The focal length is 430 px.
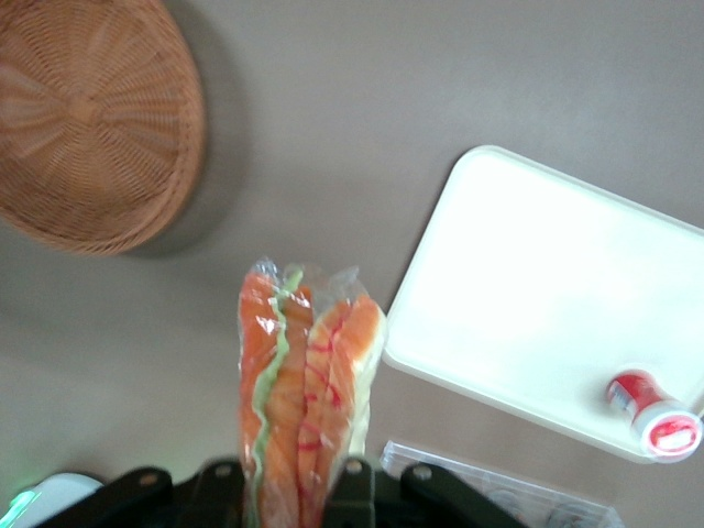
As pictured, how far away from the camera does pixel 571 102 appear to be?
411mm

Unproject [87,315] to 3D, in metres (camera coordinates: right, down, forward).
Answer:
(-0.343, 0.059, 0.544)

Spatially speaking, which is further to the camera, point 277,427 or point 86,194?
point 86,194

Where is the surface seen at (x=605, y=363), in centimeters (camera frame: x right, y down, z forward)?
(28.6, 10.7, 48.4)

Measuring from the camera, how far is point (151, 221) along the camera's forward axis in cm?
43.9

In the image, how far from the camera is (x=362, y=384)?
13.6 cm

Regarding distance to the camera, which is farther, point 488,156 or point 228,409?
point 228,409

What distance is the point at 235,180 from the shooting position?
1.539 feet

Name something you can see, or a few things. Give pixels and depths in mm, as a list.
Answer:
- cream tray (550, 298): 468 mm
- round reddish-brown basket (94, 122): 452 mm
- sandwich (309, 375): 130 mm

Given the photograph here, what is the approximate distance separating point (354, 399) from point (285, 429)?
0.076 feet

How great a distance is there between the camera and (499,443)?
0.532 metres

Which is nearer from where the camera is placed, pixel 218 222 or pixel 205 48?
pixel 205 48

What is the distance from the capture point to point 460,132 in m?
0.430

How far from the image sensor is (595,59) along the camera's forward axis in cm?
39.8

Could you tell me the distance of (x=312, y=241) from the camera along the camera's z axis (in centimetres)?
48.1

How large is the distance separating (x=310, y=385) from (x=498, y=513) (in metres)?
0.059

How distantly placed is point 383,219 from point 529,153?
6.39 inches

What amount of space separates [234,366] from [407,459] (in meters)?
0.253
